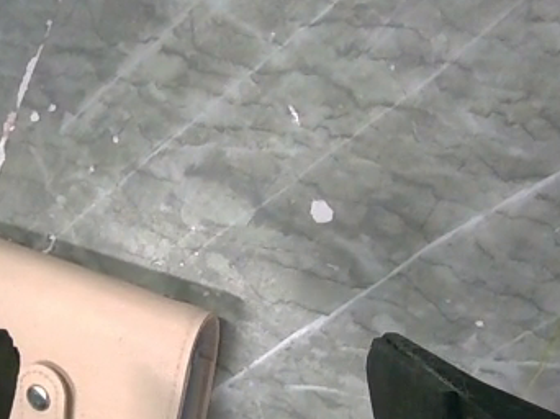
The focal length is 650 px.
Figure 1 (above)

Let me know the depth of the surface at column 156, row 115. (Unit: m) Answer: 0.213 meters
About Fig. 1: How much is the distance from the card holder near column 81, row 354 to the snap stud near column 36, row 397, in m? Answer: 0.025 meters
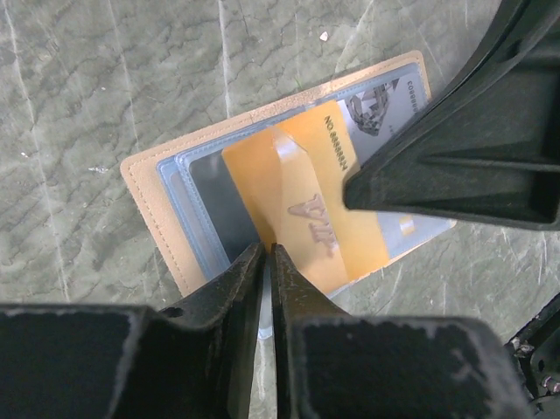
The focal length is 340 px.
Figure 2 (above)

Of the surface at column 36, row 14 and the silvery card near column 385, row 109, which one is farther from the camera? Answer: The silvery card near column 385, row 109
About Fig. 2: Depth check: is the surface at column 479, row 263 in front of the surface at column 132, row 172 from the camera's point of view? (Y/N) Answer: N
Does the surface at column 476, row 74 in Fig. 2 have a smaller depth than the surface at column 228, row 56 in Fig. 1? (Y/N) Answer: Y
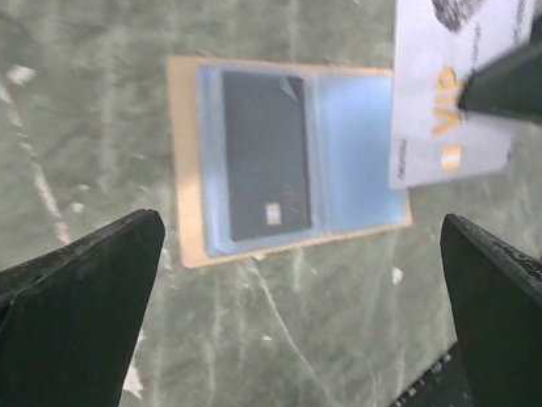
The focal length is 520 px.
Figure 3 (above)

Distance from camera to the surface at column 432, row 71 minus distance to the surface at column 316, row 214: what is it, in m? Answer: -0.116 meters
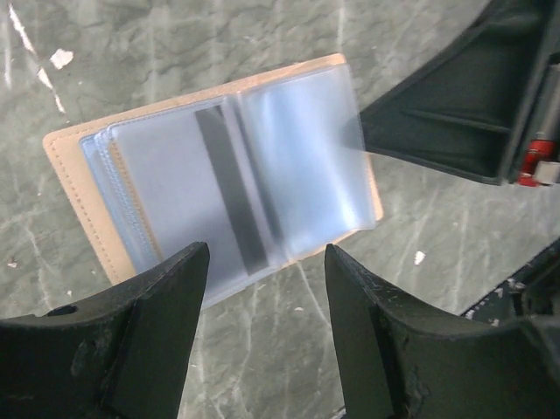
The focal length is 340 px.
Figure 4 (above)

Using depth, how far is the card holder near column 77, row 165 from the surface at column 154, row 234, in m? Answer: 0.045 meters
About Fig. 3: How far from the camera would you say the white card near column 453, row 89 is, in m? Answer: 0.183 meters
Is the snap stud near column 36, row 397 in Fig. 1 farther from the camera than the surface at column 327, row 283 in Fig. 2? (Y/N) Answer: Y
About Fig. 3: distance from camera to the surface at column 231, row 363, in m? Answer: 0.274 meters
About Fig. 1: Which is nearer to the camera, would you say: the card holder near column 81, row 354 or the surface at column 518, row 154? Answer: The surface at column 518, row 154
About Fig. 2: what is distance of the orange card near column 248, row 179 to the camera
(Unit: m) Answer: 0.152 meters
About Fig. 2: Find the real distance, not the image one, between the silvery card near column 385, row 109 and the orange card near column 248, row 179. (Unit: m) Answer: 0.079 meters
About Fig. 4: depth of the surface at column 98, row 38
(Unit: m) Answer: 0.145 meters
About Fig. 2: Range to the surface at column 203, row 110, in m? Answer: 0.145 meters
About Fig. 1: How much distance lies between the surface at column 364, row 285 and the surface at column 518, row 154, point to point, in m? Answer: 0.055 meters
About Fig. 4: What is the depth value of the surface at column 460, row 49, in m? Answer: 0.141 meters
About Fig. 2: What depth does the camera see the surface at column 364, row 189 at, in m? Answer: 0.150 meters
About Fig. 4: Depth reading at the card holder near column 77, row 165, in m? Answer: 0.148 meters
